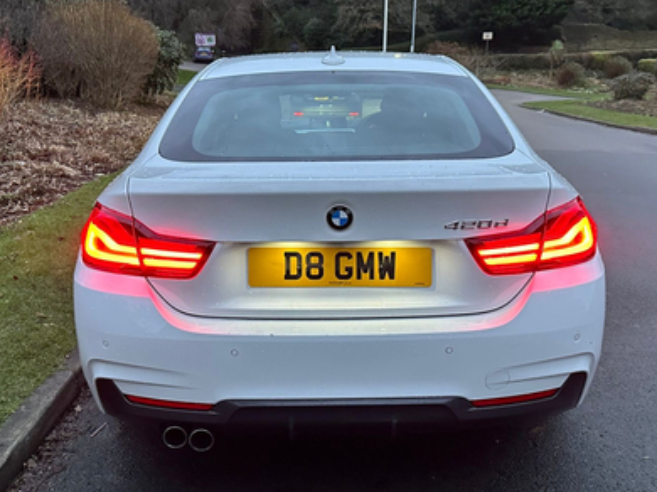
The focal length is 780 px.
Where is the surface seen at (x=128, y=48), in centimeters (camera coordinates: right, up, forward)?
(-390, 387, 1534)

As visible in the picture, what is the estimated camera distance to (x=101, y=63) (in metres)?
15.2

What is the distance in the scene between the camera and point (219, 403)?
2558 mm

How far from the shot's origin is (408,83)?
11.7 ft

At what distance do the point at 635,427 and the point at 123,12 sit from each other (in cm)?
1422

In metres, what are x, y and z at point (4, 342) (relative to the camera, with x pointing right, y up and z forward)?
(-1.71, -0.51, 4.15)

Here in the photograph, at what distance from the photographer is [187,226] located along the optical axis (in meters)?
2.49

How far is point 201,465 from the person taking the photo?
3.23 meters

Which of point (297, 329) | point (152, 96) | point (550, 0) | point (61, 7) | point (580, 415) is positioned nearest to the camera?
point (297, 329)

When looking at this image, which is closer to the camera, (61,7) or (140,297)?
(140,297)

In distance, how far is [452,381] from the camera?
2.54m

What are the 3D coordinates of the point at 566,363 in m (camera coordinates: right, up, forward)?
(0.81, -0.40, 2.65)

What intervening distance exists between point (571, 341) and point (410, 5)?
57.6 meters

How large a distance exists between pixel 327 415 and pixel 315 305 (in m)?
0.36

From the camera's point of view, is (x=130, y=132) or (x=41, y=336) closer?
(x=41, y=336)

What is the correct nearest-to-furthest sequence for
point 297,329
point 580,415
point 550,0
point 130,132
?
1. point 297,329
2. point 580,415
3. point 130,132
4. point 550,0

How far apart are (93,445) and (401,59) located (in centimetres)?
234

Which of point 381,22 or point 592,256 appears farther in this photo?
point 381,22

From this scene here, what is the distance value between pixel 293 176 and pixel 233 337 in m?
0.56

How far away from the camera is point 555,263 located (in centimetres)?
261

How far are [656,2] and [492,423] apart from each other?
6977cm

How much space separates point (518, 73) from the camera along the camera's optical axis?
4900cm

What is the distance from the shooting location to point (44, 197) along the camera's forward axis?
7929 mm
